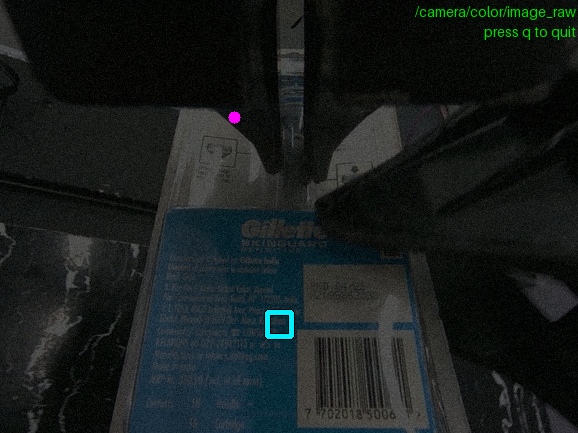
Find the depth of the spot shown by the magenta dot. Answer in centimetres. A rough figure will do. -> 9
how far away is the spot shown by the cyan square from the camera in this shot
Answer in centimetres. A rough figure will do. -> 10
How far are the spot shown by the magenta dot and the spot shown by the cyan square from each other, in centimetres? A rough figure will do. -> 6
